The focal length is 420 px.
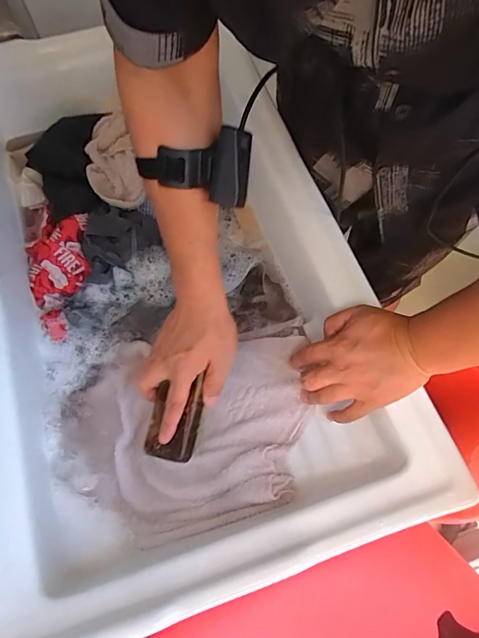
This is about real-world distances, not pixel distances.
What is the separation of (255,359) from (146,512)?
0.226 metres

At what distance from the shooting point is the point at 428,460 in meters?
0.409

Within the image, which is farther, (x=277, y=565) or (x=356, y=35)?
(x=277, y=565)

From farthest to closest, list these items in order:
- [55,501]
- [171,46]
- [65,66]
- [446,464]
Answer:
[65,66] > [55,501] > [446,464] > [171,46]

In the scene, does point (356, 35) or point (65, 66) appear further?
point (65, 66)

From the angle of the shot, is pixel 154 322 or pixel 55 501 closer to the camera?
pixel 55 501

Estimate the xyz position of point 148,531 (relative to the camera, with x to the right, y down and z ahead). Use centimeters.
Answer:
(-10.3, 24.2, 45.3)

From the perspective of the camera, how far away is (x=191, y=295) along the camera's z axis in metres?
0.450

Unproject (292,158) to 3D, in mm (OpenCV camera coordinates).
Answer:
(70, -214, 577)

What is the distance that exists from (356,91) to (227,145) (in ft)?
0.494

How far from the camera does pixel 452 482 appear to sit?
0.396m

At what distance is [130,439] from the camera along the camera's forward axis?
516 mm

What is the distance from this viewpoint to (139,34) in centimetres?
33.5

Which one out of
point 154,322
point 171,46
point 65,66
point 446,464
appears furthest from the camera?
point 65,66

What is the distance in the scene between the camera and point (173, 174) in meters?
0.403

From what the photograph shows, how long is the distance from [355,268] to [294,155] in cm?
18.2

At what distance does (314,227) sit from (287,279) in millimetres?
83

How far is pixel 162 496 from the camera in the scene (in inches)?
18.80

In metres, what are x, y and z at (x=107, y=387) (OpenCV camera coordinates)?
(-0.175, 0.092, 0.541)

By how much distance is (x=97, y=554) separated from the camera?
430 millimetres

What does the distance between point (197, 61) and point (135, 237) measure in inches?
10.84

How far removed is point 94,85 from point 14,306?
0.494 meters

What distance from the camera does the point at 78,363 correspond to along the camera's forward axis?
548 millimetres
